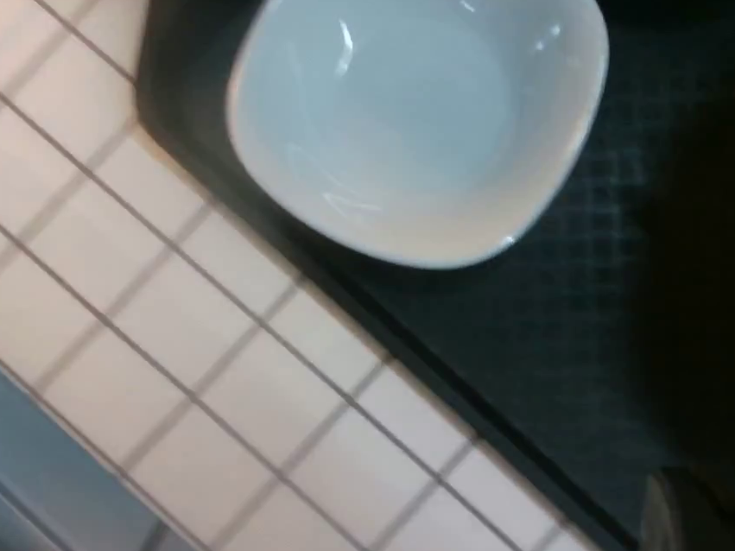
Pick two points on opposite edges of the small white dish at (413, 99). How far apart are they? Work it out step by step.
Physical size: about 13.5 cm
Edges: (230, 131), (587, 131)
Size in pixels = 587 - 230 = 357 px
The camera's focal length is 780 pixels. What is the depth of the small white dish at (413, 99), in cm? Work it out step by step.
Distance from the camera = focal length * physical size / size in pixels = 780 * 13.5 / 357 = 29.5 cm
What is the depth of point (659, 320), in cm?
31.2
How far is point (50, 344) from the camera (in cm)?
32.6
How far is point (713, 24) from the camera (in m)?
0.315
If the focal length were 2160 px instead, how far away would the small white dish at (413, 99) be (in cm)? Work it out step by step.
Distance from the camera = focal length * physical size / size in pixels = 2160 * 13.5 / 357 = 81.7 cm
